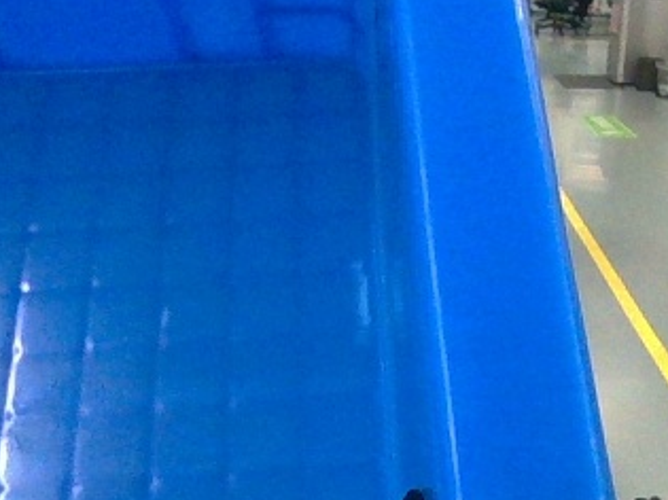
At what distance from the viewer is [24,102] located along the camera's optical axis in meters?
0.304

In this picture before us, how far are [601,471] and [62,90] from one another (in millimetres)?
265

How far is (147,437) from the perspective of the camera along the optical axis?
0.793 feet

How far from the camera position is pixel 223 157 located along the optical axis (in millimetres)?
282

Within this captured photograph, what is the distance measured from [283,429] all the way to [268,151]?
92mm

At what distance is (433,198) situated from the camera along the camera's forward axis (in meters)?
0.091

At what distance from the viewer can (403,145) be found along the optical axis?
0.097 m

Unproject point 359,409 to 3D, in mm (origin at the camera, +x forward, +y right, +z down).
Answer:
(238, 7, 45)

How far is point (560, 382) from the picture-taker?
7.9 centimetres

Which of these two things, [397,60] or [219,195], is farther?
[219,195]

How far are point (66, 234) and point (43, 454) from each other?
0.071 meters

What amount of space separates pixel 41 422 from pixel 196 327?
0.164ft

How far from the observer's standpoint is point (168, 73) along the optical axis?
0.985 feet

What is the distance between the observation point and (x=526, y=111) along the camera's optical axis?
9.6 centimetres

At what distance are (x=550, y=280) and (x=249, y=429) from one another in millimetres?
169

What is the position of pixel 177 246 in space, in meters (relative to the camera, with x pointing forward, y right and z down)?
(0.270, -0.048, 0.000)

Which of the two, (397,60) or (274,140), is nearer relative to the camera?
(397,60)

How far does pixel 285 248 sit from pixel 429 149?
0.174 meters

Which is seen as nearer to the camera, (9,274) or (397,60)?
(397,60)

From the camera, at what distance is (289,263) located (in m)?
0.263

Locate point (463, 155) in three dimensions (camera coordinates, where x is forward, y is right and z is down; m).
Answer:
(0.093, 0.014, -0.010)
